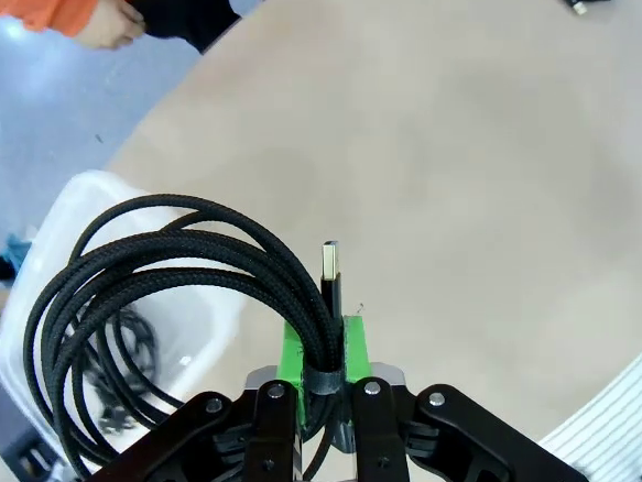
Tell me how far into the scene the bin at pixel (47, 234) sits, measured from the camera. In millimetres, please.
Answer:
The bin at pixel (47, 234) sits about 339 millimetres away.
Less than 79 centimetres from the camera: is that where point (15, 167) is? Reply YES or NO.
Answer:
NO
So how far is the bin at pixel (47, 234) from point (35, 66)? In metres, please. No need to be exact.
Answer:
I get 1.79 metres.
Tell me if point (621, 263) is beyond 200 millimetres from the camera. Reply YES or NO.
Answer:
YES
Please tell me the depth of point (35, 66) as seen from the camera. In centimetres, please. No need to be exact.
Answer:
Its depth is about 146 centimetres.
